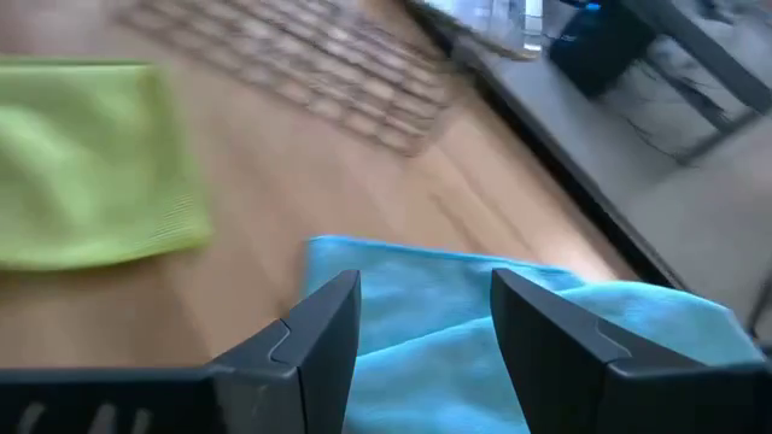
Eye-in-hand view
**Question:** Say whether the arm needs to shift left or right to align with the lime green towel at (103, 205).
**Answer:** left

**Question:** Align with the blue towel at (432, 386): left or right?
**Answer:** right

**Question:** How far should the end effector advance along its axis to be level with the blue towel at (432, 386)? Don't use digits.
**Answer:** seven centimetres

